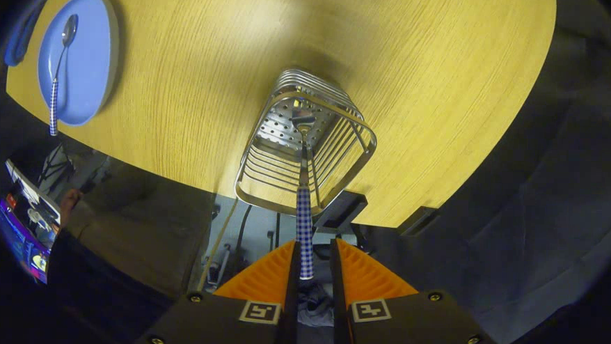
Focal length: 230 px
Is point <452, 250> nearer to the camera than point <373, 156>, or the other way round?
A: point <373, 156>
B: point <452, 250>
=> A
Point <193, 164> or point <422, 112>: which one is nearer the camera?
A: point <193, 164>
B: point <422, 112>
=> B
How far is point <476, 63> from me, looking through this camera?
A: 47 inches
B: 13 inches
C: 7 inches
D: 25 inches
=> C
